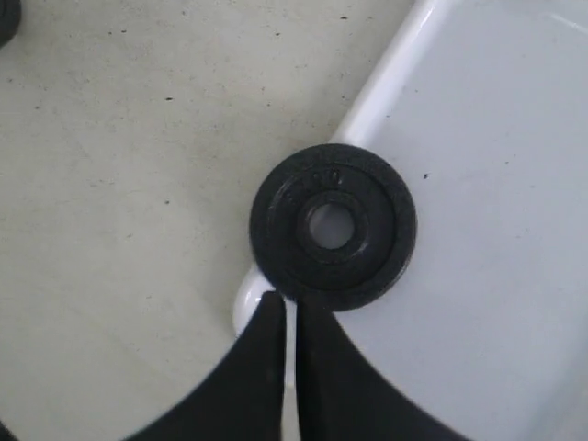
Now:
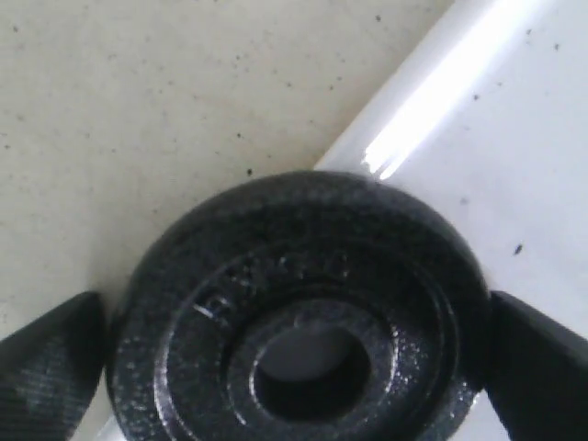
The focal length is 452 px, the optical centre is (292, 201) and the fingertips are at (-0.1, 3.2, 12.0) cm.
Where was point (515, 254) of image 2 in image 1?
[424, 178]
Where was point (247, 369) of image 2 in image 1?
[304, 221]
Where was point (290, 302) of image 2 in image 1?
[319, 192]
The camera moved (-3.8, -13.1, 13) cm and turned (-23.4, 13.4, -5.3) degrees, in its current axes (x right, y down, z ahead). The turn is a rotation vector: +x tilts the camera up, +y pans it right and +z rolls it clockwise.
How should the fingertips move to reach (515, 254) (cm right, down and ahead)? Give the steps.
Same point in image 1: (424, 178)
Lens distortion: small
With the camera's turn undone = (424, 178) rotated by (23.4, -13.4, 5.3) degrees = (332, -9)
Shift in y = -9 - 254 = -263 px
Pixels from centre = -9 - 201 = -210 px
Depth = (focal length × move down - pixels from centre × move ahead) / shift = (452 × (-13.1) - (-210) × 13) / (-263) = (-5921.2 - (-2730)) / (-263) = -3191.2 / (-263) = 12.1 cm
Right of the camera = (x - centre x) × depth / focal length = (515 - 292) × 12.1 / 452 = 6.0 cm
Down from the camera = (y - centre y) × depth / focal length = (254 - 201) × 12.1 / 452 = 1.4 cm
From the fingertips = (right, down, depth) - fingertips = (6.0, 1.4, 12.1) - (-0.1, 3.2, 12.0) = (6.1, -1.8, 0.1) cm
Would the fingertips close on that exact spot? no
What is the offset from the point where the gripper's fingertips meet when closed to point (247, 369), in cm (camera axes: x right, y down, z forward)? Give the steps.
Same point in image 1: (304, 221)
Lens distortion: small
With the camera's turn undone = (304, 221) rotated by (23.4, -13.4, 5.3) degrees = (200, 22)
Shift in y = 22 - 369 = -347 px
Pixels from centre = 22 - 201 = -179 px
Depth = (focal length × move down - pixels from centre × move ahead) / shift = (452 × (-13.1) - (-179) × 13) / (-347) = (-5921.2 - (-2327)) / (-347) = -3594.2 / (-347) = 10.4 cm
Right of the camera = (x - centre x) × depth / focal length = (247 - 292) × 10.4 / 452 = -1.0 cm
Down from the camera = (y - centre y) × depth / focal length = (369 - 201) × 10.4 / 452 = 3.9 cm
From the fingertips = (right, down, depth) - fingertips = (-1.0, 3.9, 10.4) - (-0.1, 3.2, 12.0) = (-0.9, 0.7, -1.6) cm
Would the fingertips close on that exact spot? yes
